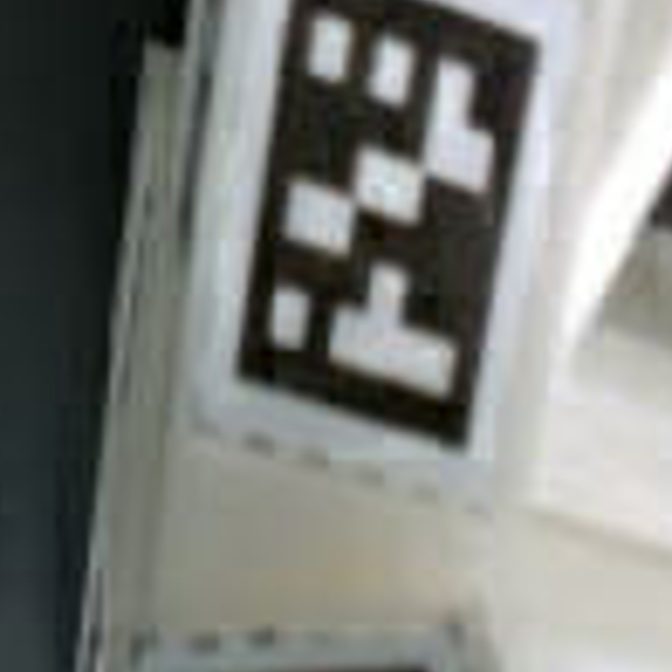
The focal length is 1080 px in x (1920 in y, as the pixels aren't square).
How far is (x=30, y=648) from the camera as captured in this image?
0.197 m

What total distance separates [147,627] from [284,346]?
17mm

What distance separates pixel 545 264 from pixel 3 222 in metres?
0.119

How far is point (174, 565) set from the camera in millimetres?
86

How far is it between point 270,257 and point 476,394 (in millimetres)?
18

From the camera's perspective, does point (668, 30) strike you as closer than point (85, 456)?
Yes

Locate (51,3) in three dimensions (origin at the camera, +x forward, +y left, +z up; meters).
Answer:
(0.174, 0.047, 0.031)

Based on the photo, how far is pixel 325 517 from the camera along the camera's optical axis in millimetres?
88

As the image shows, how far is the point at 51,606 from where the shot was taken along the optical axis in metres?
0.196

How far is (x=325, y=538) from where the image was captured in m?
0.088

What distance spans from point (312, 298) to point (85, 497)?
0.389 feet

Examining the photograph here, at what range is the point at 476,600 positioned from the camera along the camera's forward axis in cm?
9.2

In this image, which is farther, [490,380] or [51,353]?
[51,353]

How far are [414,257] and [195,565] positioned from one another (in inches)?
0.88

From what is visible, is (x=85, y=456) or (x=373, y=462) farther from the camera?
(x=85, y=456)

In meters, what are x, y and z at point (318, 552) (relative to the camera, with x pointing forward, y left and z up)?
(0.088, 0.001, -0.010)

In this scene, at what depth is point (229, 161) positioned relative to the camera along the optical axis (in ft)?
0.266

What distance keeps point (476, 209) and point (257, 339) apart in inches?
0.70

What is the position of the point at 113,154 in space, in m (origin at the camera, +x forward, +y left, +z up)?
(0.181, 0.038, 0.017)

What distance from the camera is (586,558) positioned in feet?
0.328

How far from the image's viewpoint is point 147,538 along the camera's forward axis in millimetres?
87
